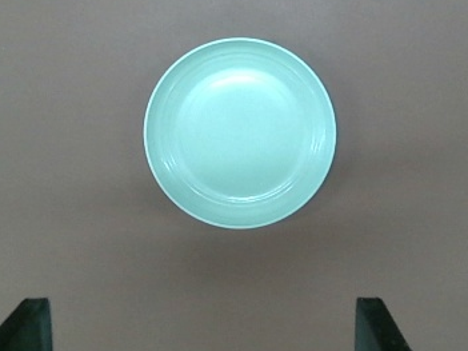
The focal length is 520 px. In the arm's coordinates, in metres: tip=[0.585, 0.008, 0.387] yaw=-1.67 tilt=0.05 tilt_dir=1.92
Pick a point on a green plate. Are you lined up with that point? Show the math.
Green plate: at (240, 128)
Going straight down, the gripper lands at: (244, 133)
Error right in the picture ≈ -0.003 m
Error up in the picture ≈ 0.005 m
Picture right, in the arm's axes = (cos(yaw), sin(yaw)) = (cos(-1.67), sin(-1.67)) = (-0.099, -0.995)
Picture up, in the arm's axes = (-sin(yaw), cos(yaw)) = (0.995, -0.099)
Move = error right · picture right + error up · picture up = -0.003 · (-0.099, -0.995) + 0.005 · (0.995, -0.099) = (0.005, 0.002) m
New position = tip + move = (0.585, 0.008) + (0.005, 0.002) = (0.590, 0.010) m
Length of the move = √(0.005² + 0.002²) = 0.005 m
Lined up (within 0.02 m)? 0.005 < 0.02, so yes
